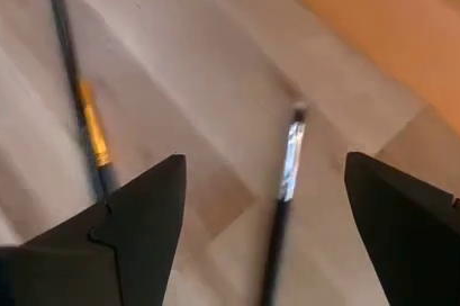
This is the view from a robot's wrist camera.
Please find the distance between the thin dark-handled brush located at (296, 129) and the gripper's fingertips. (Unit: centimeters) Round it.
Around 5 centimetres.
